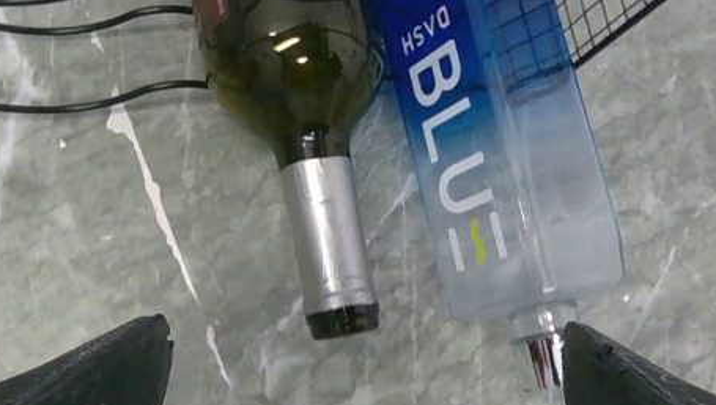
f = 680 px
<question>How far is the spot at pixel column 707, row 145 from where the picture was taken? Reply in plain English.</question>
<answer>From the lens, the spot at pixel column 707, row 145 is about 40 cm away.</answer>
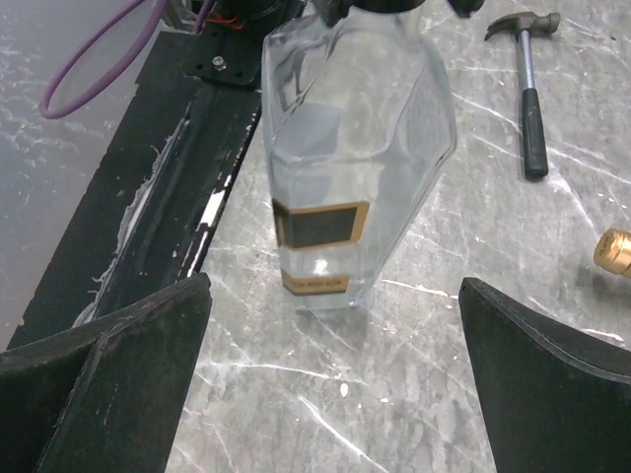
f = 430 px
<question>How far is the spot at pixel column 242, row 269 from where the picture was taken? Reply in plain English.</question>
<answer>From the lens, the spot at pixel column 242, row 269 is about 34 cm away.</answer>
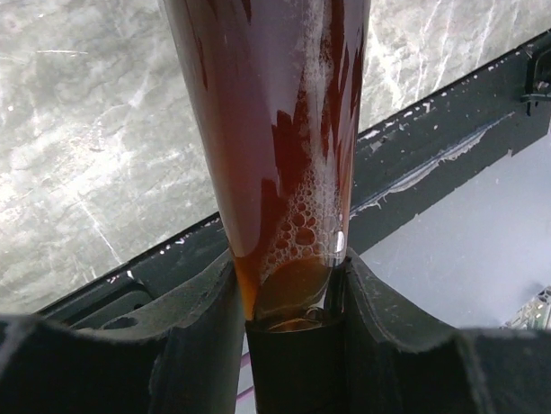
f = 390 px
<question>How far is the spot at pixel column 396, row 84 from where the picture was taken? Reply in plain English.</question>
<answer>From the lens, the spot at pixel column 396, row 84 is about 31 cm away.</answer>
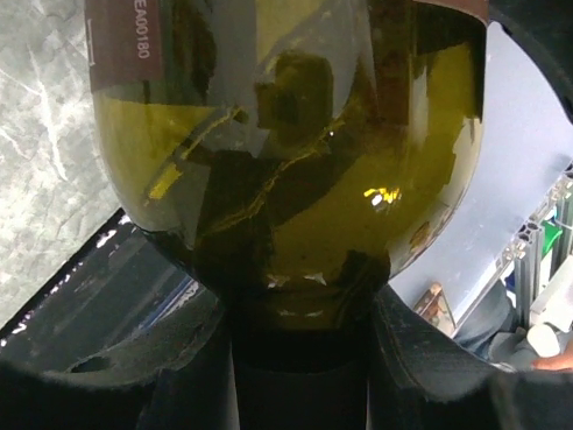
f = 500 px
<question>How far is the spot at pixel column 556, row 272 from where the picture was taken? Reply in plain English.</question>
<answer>From the lens, the spot at pixel column 556, row 272 is about 92 cm away.</answer>
